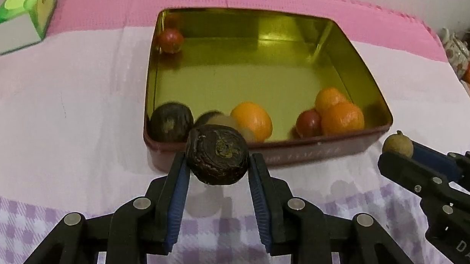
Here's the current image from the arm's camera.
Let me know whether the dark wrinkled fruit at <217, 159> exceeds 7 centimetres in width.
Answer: no
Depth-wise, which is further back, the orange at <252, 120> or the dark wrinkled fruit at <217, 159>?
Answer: The orange sits farther back.
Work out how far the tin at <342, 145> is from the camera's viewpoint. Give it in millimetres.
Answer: 187 millimetres, roughly.
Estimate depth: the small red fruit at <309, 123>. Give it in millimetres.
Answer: Maybe 208 millimetres.
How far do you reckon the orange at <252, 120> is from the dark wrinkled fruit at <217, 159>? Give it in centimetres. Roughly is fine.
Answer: About 9 centimetres.
